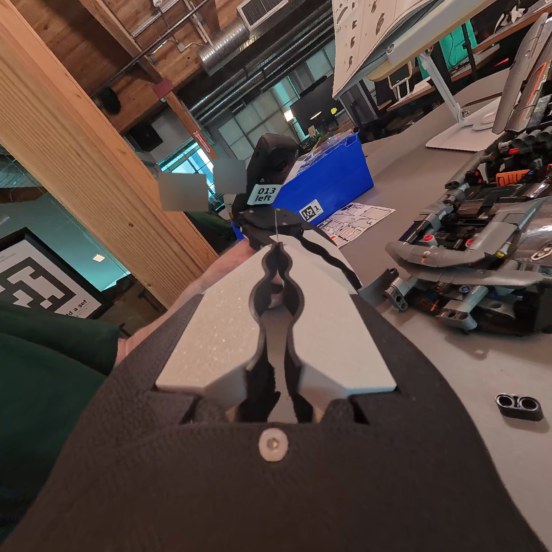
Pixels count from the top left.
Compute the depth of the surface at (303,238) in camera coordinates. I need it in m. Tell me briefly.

About 0.271 m.

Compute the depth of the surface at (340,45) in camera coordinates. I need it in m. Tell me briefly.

About 0.493 m.

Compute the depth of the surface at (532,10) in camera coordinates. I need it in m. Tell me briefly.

About 1.450 m.

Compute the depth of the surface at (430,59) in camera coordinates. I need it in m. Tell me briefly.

About 0.393 m.

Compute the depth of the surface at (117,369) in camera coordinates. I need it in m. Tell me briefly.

About 0.068 m.

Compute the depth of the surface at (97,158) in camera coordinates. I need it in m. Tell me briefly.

About 0.573 m.

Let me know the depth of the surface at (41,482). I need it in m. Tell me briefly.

It's about 0.223 m away.

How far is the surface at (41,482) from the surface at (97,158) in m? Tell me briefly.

approx 0.606 m

